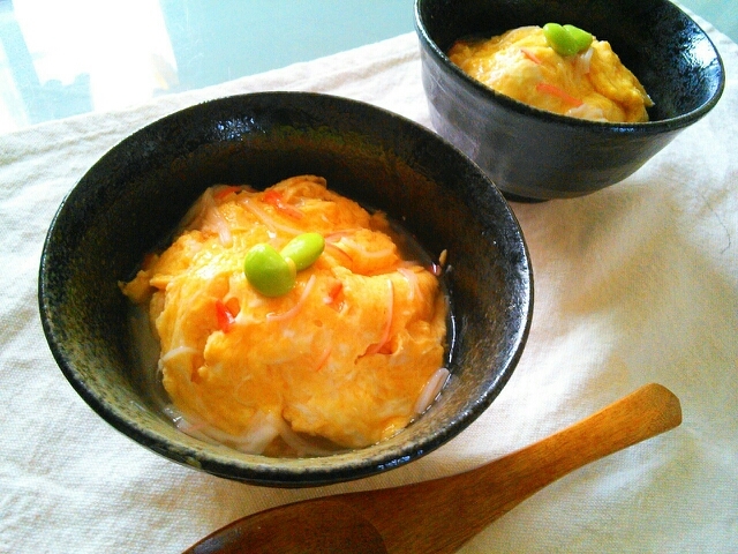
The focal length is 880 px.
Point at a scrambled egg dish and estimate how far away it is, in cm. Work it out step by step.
Location: (294, 335)
Opposite edges: (137, 275), (446, 374)
Size in the image = sqrt((446 - 137)^2 + (374 - 275)^2) = 324 px
True size: about 8.8 cm
Distance from the camera = focal length * true size / size in the image = 880 * 8.8 / 324 = 23.9 cm
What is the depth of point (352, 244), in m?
0.26
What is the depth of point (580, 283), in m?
0.30
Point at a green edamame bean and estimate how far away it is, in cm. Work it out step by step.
Location: (269, 270)
Opposite edges: (248, 252), (290, 290)
Size in the image = sqrt((290 - 248)^2 + (290 - 252)^2) = 57 px
True size: about 1.5 cm
Distance from the camera = focal length * true size / size in the image = 880 * 1.5 / 57 = 23.2 cm
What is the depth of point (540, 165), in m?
0.29
